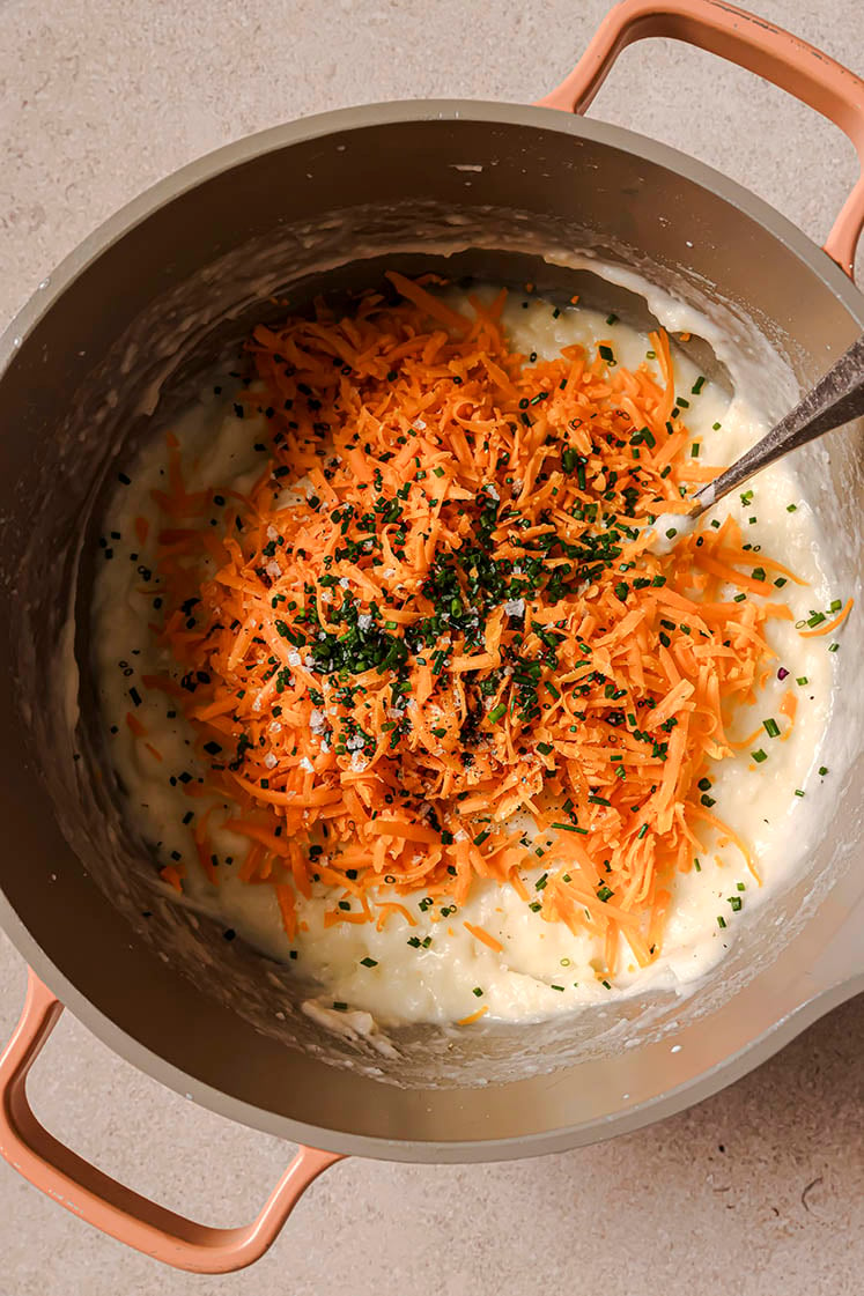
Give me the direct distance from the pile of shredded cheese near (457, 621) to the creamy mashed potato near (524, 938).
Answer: 9.3 cm.
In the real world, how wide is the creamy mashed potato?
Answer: 20.8 cm.
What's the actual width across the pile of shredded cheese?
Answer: 17.7 cm.
